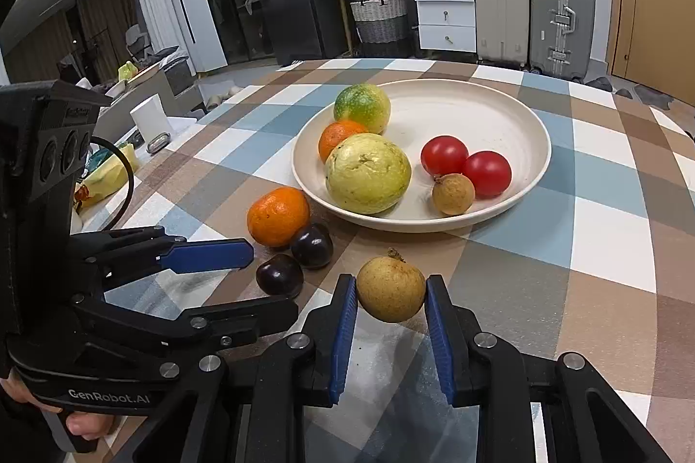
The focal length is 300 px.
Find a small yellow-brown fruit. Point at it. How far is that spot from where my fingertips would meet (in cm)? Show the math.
Where the fingertips would meet: pixel (391, 294), depth ≈ 12.9 cm
Small yellow-brown fruit: pixel (391, 289), depth ≈ 10.8 cm
Ahead = object depth - fingertip depth = 10.8 - 12.9 = -2.1 cm
Right of the fingertips ≈ 0.0 cm
Down from the fingertips ≈ -0.8 cm
Straight-line distance = √(ahead² + right² + down²) = √((-2.1)² + 0.0² + (-0.8)²) = 2.2 cm
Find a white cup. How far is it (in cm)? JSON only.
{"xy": [151, 115], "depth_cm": 53.7}
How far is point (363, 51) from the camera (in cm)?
176.9
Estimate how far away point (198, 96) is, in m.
1.438
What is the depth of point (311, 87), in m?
0.386
